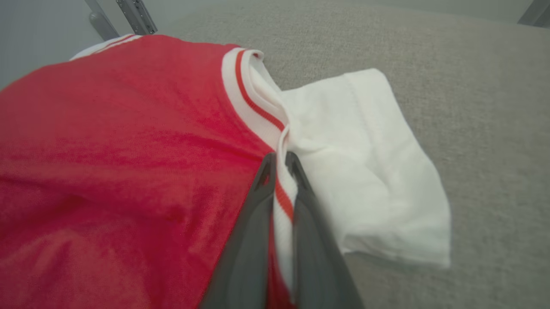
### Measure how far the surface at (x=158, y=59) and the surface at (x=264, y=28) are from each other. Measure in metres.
0.085 m

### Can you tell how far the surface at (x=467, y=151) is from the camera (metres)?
0.089 m

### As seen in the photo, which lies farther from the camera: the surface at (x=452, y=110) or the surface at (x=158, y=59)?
the surface at (x=158, y=59)

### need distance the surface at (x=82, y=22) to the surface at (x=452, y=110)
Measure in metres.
0.804 m

